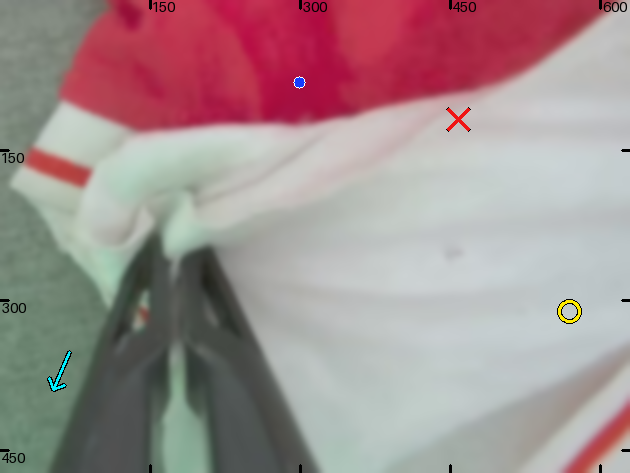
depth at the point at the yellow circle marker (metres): 0.119
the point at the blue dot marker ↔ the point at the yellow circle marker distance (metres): 0.067
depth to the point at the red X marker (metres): 0.110
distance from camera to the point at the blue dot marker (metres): 0.103
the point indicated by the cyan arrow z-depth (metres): 0.096
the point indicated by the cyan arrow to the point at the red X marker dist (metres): 0.089
